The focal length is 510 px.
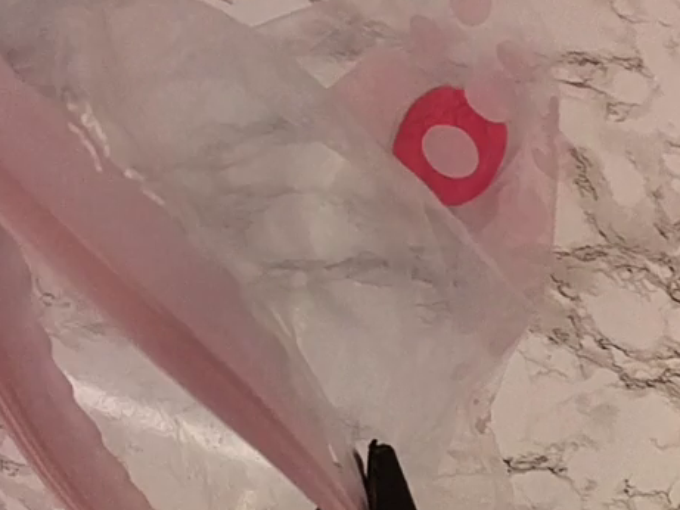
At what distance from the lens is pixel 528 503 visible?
34.1 cm

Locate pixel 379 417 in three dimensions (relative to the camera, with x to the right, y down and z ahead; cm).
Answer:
(2.6, 10.8, 32.7)

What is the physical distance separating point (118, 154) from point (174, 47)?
0.085 metres

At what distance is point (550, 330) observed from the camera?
333 mm

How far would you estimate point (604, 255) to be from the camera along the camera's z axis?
12.98 inches

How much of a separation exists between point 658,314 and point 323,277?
25.2 centimetres

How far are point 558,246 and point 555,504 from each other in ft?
0.664

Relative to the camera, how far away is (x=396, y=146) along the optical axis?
0.323 m

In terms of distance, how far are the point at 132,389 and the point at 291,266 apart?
15.0cm

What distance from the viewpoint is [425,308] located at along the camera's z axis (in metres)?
0.328

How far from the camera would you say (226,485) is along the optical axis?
0.331 metres

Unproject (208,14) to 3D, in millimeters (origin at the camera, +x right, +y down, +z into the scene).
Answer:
(-94, -169, 324)

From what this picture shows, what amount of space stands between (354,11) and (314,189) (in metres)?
0.128

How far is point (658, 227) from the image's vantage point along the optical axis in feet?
1.076

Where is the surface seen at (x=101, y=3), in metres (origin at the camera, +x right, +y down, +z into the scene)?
(-0.184, -0.188, 0.325)

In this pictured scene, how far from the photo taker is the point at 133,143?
1.075 feet

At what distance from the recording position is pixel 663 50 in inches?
12.58

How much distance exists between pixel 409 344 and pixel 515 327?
7.5 centimetres
